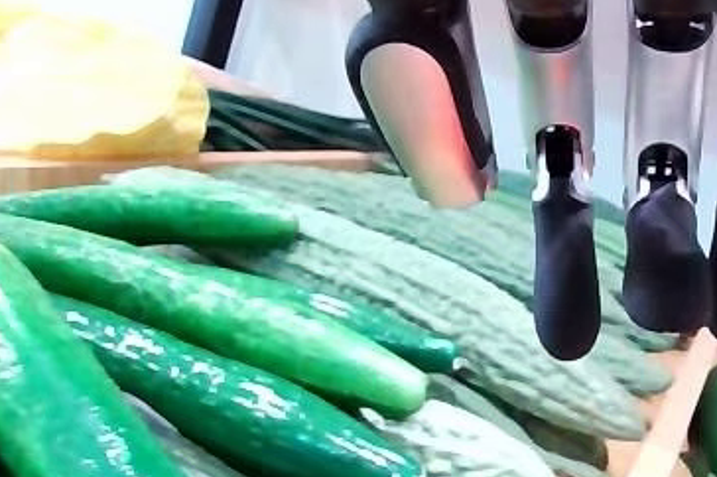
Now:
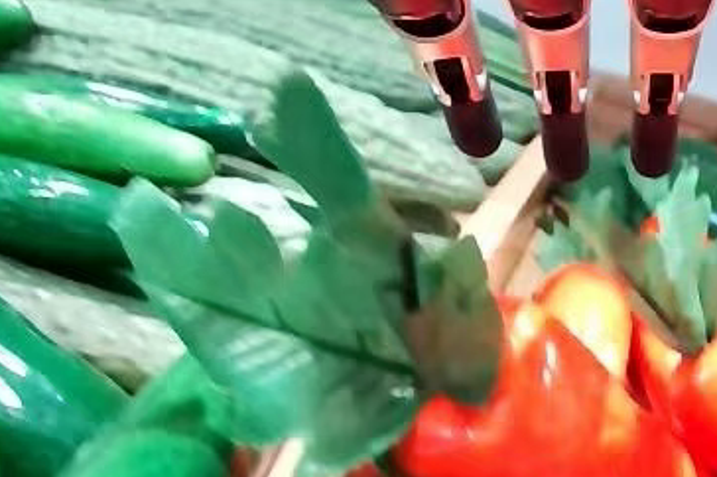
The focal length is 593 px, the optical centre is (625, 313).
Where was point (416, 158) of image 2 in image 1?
[590, 395]
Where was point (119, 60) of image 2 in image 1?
[359, 273]
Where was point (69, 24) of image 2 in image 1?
[325, 235]
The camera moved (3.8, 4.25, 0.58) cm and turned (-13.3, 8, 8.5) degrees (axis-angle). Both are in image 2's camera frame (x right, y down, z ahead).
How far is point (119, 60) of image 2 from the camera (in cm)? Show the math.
Same point in image 1: (359, 273)
Lens distortion: small
With the camera's turn undone = (359, 273) rotated by (13.3, -8, -8.5) degrees = (225, 173)
Disparity in y = 173 - 60 = 113 px
Pixels from centre = 173 - 313 = -140 px
Depth = (focal length * move down - pixels from centre * move ahead) / disparity = (593 * 4.25 - (-140) * 0.58) / 113 = (2520.25 - (-81.2)) / 113 = 2601.45 / 113 = 23.0 cm
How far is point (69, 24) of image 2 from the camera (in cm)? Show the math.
Same point in image 1: (325, 235)
Lens distortion: small
With the camera's turn undone = (325, 235) rotated by (13.3, -8, -8.5) degrees = (171, 134)
Disparity in y = 134 - 24 = 110 px
Pixels from centre = 134 - 313 = -179 px
Depth = (focal length * move down - pixels from centre * move ahead) / disparity = (593 * 4.25 - (-179) * 0.58) / 110 = (2520.25 - (-103.82)) / 110 = 2624.07 / 110 = 23.9 cm
